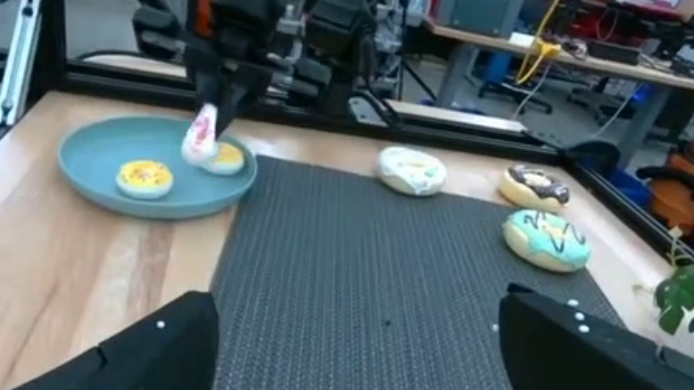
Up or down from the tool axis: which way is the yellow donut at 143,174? down
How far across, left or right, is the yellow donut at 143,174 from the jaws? left by 16.0 cm
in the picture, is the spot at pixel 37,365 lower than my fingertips yes
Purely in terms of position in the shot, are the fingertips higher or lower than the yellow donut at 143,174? lower
